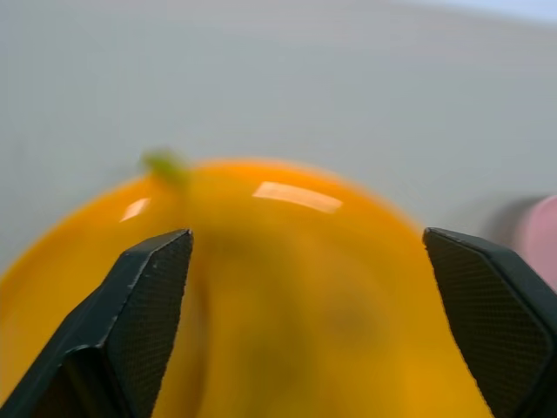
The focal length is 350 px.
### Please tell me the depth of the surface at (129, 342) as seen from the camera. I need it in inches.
Approximately 2.5in

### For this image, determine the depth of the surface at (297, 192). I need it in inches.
Approximately 6.8in

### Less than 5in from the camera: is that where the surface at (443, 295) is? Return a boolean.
True

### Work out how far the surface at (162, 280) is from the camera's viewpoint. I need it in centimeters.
Approximately 7.8cm

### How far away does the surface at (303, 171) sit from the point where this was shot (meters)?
Approximately 0.183m

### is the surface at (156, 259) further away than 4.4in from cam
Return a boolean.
False

